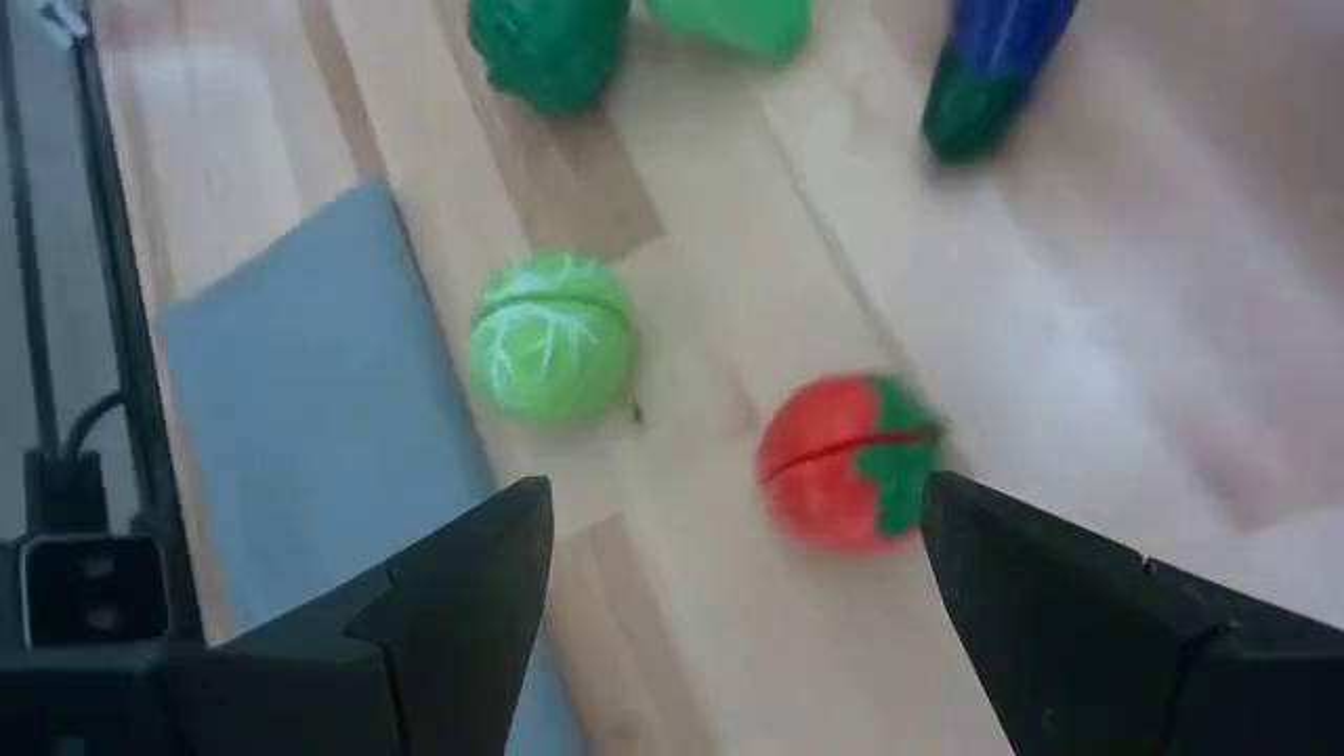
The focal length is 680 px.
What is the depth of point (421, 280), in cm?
25.1
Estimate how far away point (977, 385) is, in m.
0.182
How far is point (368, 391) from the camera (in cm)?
23.8
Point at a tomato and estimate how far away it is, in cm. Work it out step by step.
Location: (843, 463)
Opposite edges: (821, 551), (868, 375)
Size in pixels = √((868 - 821)² + (551 - 375)²) = 182 px
Physical size ≈ 4.2 cm
Distance = focal length · physical size / size in pixels = 680 · 4.2 / 182 = 15.7 cm
